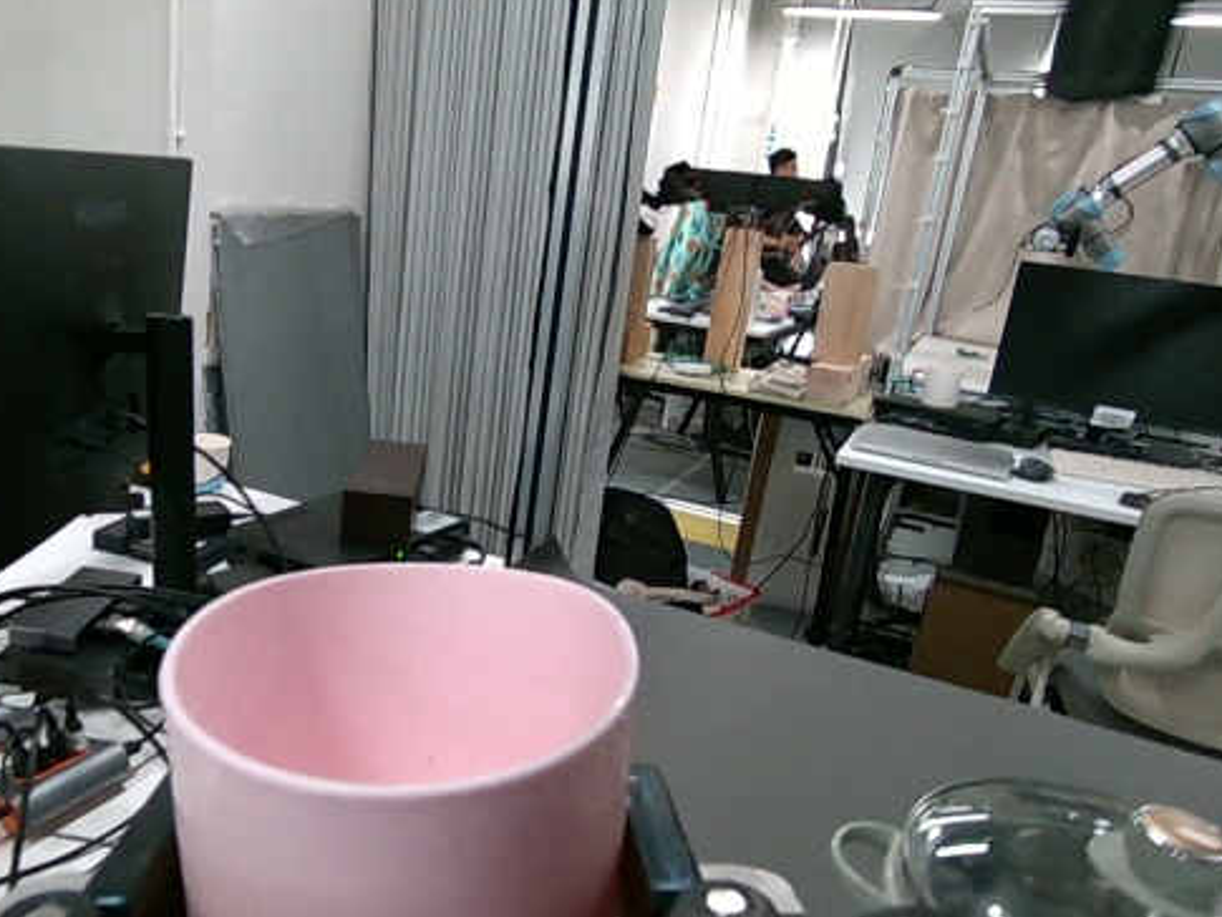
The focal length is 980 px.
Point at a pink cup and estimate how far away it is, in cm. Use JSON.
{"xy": [399, 842], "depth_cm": 10.0}
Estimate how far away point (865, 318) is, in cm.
245.1
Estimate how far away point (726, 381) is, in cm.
259.3
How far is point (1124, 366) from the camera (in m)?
2.224
